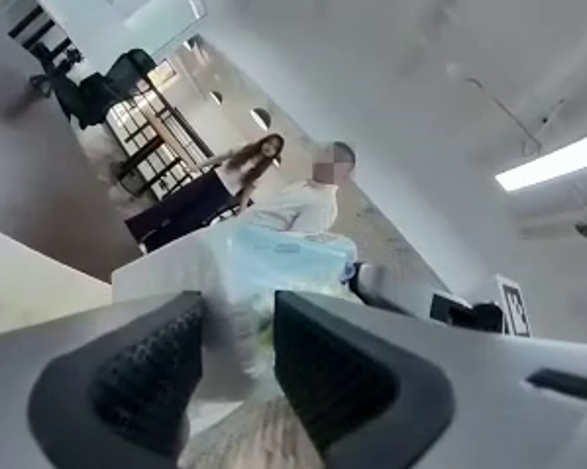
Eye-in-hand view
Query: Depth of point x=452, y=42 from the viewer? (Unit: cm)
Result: 262.2
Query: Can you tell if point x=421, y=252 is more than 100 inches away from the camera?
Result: Yes
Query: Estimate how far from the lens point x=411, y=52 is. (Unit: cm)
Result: 314.4
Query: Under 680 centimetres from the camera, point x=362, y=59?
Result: Yes
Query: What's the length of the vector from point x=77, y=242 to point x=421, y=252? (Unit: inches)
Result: 153.3
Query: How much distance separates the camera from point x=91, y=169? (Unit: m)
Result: 0.734
